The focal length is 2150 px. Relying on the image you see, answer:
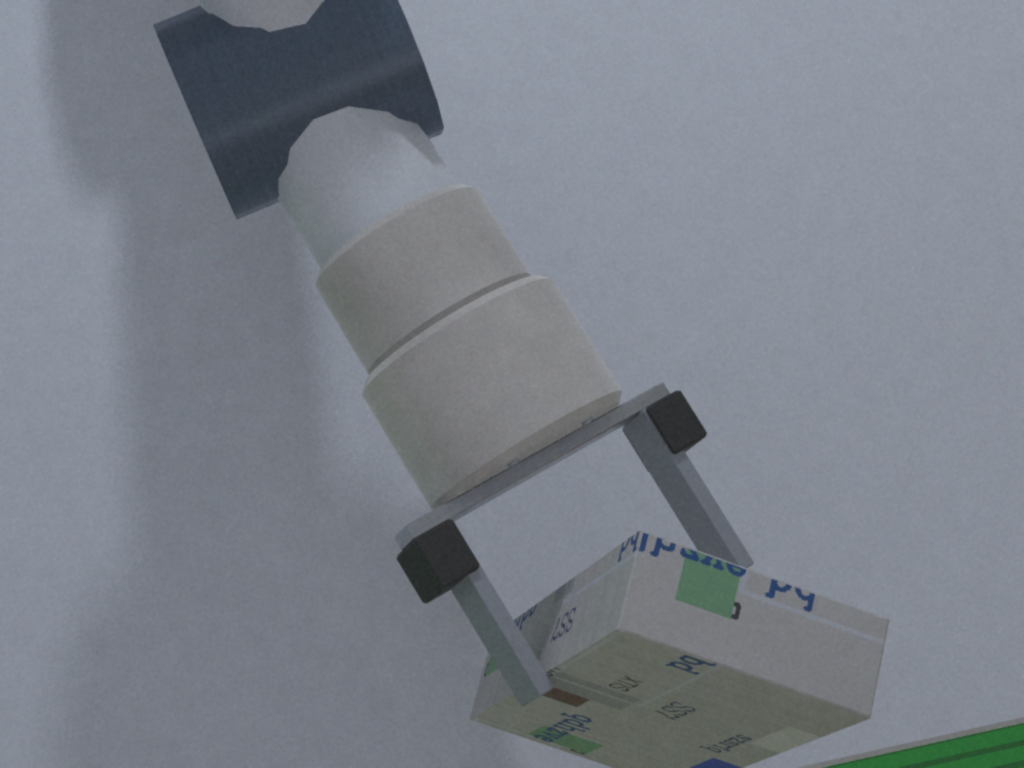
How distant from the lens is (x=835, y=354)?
95.7 cm

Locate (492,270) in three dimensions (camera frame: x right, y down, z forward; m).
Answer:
(-0.007, -0.041, 0.786)

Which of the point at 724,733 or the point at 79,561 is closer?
the point at 724,733

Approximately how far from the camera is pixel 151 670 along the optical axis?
93.0 cm

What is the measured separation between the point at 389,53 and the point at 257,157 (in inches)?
2.44

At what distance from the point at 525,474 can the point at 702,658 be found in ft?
0.385

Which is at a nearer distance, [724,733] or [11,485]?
[724,733]

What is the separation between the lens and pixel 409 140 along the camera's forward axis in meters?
0.801

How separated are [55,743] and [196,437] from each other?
0.476ft

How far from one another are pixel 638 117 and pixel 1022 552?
25.9cm

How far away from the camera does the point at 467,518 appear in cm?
94.3

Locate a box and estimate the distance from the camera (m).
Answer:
(687, 663), 0.716 m

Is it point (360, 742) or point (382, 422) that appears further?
point (360, 742)

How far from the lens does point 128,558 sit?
941 millimetres

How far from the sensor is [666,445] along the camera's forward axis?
81.1 cm

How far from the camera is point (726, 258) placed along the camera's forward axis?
96.7 centimetres

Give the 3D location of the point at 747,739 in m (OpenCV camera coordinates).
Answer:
(0.085, 0.129, 0.780)

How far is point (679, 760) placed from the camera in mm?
830
